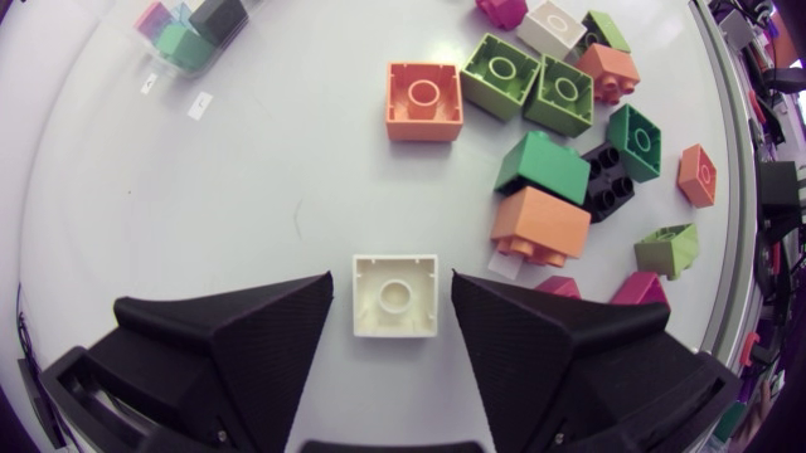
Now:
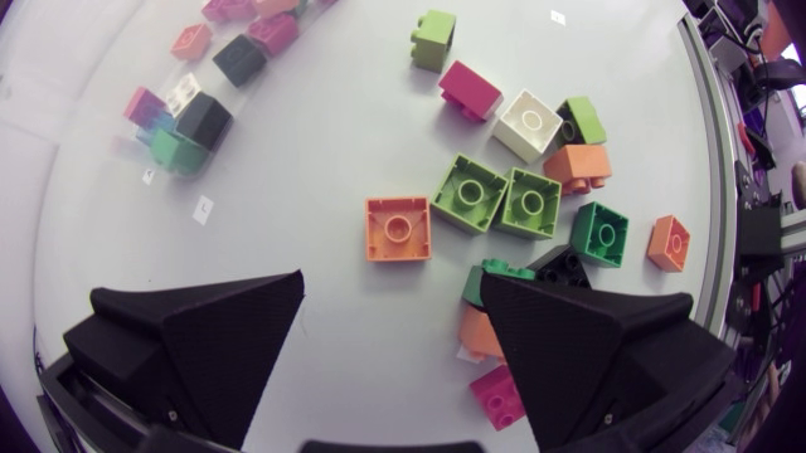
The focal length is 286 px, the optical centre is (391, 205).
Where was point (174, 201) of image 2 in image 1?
[170, 104]
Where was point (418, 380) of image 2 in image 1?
[442, 298]
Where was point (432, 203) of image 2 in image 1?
[462, 70]
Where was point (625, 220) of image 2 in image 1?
[658, 131]
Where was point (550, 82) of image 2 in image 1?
[570, 9]
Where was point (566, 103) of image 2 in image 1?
[588, 15]
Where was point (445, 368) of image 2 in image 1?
hidden
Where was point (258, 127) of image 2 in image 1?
[273, 24]
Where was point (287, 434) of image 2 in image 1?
hidden
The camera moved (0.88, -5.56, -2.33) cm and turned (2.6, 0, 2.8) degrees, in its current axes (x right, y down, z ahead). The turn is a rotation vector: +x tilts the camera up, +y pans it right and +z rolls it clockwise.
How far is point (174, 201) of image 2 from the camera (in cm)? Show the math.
Match in image 1: (170, 104)
Lens distortion: too large to triangulate
Estimated depth ~ 17.5 cm
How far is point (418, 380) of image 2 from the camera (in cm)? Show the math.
Match in image 1: (442, 298)
Lens distortion: too large to triangulate
Estimated depth ~ 14.3 cm
